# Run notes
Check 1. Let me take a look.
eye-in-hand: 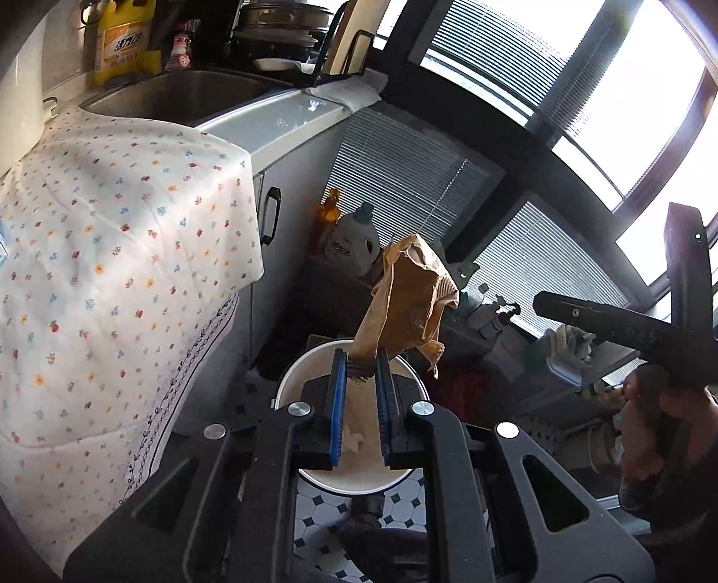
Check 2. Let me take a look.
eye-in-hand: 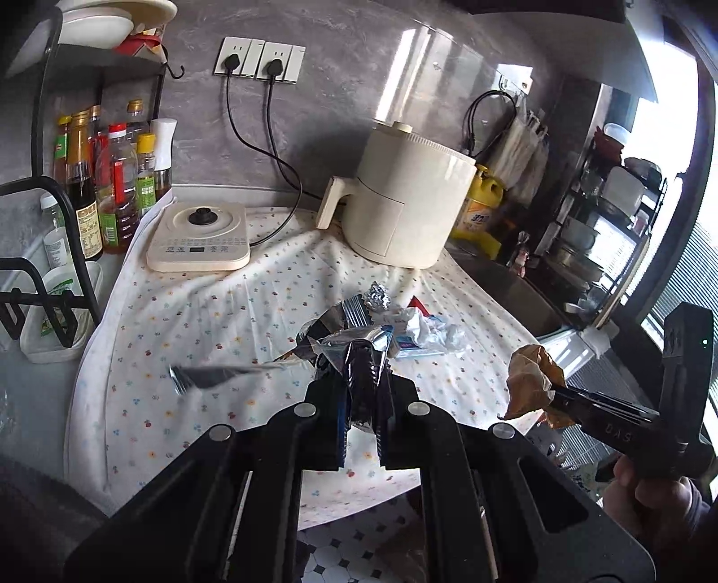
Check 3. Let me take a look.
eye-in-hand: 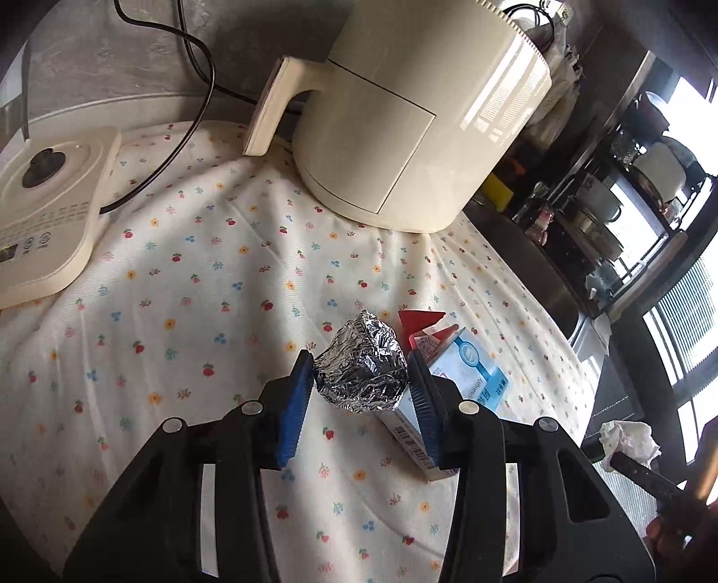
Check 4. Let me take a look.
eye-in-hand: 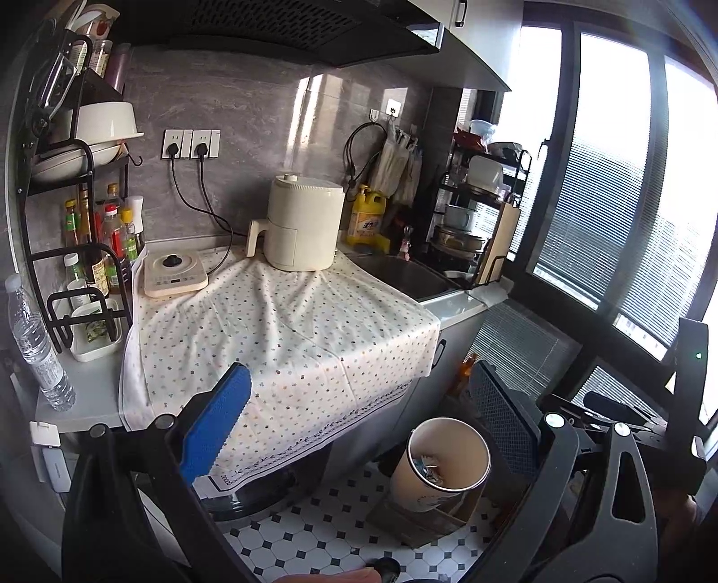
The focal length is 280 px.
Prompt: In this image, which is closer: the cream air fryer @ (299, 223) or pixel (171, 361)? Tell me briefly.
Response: For the cream air fryer @ (299, 223) versus pixel (171, 361), closer to the camera is pixel (171, 361).

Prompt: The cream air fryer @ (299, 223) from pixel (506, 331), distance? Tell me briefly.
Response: The segment joining the cream air fryer @ (299, 223) and pixel (506, 331) has a length of 94.6 cm.

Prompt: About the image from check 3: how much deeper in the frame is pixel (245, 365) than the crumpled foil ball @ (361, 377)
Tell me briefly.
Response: Relative to the crumpled foil ball @ (361, 377), pixel (245, 365) is further back by 3.7 cm.

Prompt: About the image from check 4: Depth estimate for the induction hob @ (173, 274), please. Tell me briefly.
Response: The range from the camera to the induction hob @ (173, 274) is 59.0 cm.

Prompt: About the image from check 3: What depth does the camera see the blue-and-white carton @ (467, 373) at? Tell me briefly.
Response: The camera sees the blue-and-white carton @ (467, 373) at a depth of 18.2 cm.

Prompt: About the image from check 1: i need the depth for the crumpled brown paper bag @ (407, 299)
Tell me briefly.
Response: Along the camera's viewing axis, the crumpled brown paper bag @ (407, 299) is 13.0 cm out.

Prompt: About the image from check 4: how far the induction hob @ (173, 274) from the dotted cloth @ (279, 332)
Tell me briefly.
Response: The dotted cloth @ (279, 332) lies at a distance from the induction hob @ (173, 274) of about 33.6 cm.

